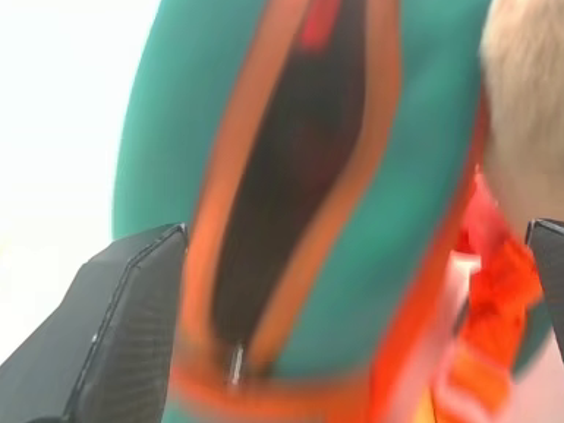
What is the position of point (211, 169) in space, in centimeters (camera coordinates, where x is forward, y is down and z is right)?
(12.9, -0.9, -1.6)

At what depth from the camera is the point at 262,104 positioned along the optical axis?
0.406 ft

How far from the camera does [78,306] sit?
0.233ft

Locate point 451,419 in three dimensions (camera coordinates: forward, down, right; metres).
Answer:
(0.221, 0.080, 0.065)

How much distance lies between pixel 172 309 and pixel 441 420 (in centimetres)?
16.2

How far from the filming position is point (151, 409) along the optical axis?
0.079 meters

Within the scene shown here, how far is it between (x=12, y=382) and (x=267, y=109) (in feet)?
0.258

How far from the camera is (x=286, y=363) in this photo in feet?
0.472

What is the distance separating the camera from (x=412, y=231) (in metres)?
0.132

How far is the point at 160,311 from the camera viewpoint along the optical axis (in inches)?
3.34

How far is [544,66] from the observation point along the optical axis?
0.107 m

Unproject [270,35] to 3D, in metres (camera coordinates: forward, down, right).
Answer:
(0.119, -0.036, -0.002)

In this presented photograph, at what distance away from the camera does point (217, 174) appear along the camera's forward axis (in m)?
0.129

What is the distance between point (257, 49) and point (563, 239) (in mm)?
69

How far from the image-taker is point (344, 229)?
133mm

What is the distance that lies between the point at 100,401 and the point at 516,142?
0.096 metres
